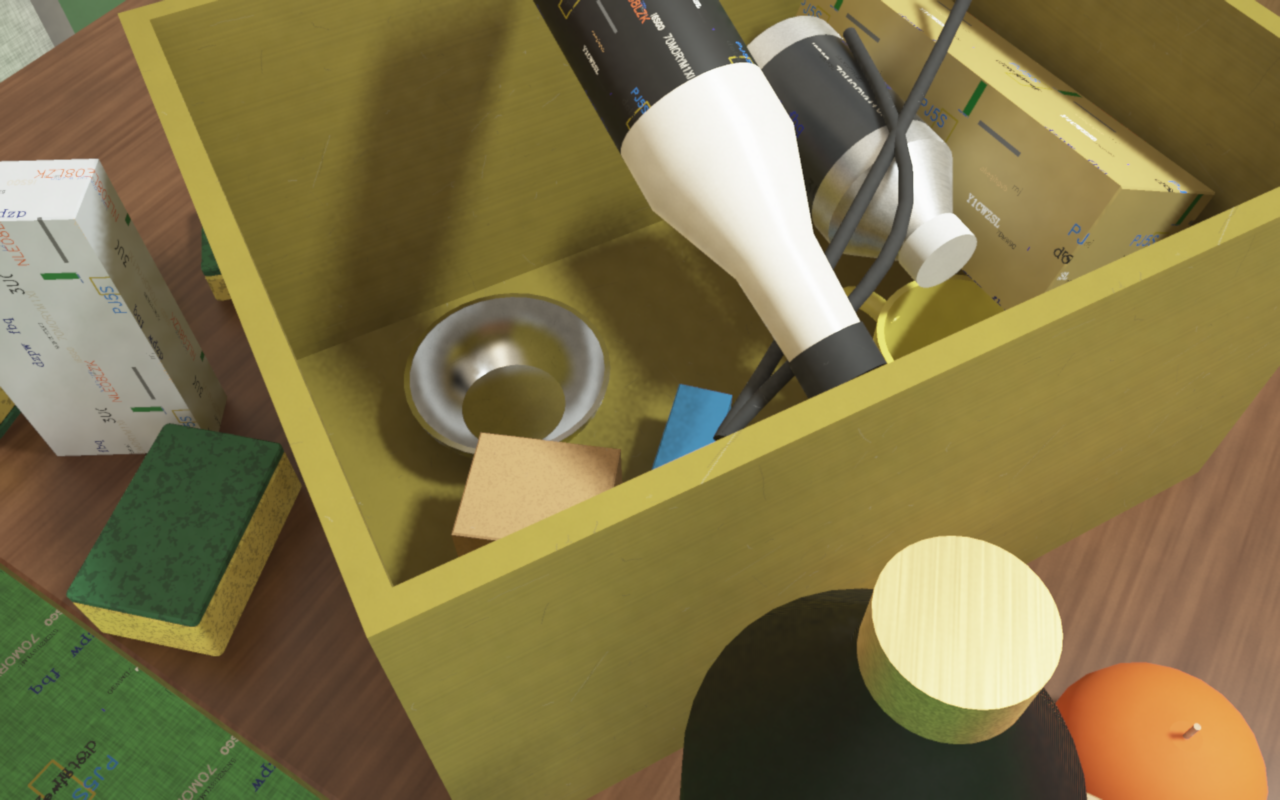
* **depth separation the sponge at pixel 188,539 to the bowl at pixel 507,372:** 96 millimeters
* **depth separation the point at 470,654 to the point at 480,1:** 186 millimeters
* **depth separation the bottle at pixel 853,145 to the point at 1163,492:** 97 millimeters
* **depth separation the point at 414,688 to the point at 141,339:** 189 millimeters
* **est. distance the bottle at pixel 853,145 to the bowl at pixel 507,372:** 232 millimeters
